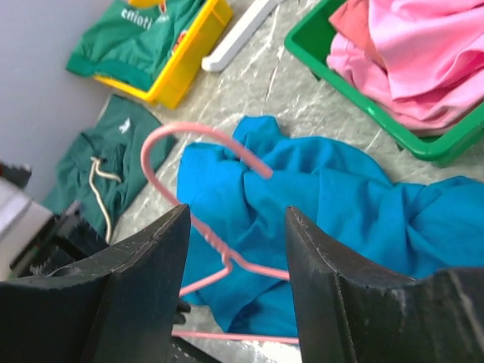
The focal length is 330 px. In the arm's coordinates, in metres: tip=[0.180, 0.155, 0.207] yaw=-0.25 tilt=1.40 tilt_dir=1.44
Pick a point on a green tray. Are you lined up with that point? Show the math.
Green tray: pixel (308, 41)
Going straight down, the gripper lands at: (373, 279)
Offset right in the picture ≈ -0.019 m
Offset up in the picture ≈ 0.285 m
Picture right, in the arm's axes = (cos(yaw), sin(yaw)) = (cos(-0.25), sin(-0.25)) = (0.969, -0.247)
Picture up, in the arm's axes = (-sin(yaw), cos(yaw)) = (0.247, 0.969)
Move = offset right × picture right + offset up × picture up = -0.019 × (0.969, -0.247) + 0.285 × (0.247, 0.969) = (0.052, 0.281) m
Goal = tip + move = (0.180, 0.155) + (0.052, 0.281) = (0.232, 0.436) m
Distance to move = √(0.052² + 0.281²) = 0.286 m
Lined up (within 0.02 m)? 0.286 ≥ 0.02, so no
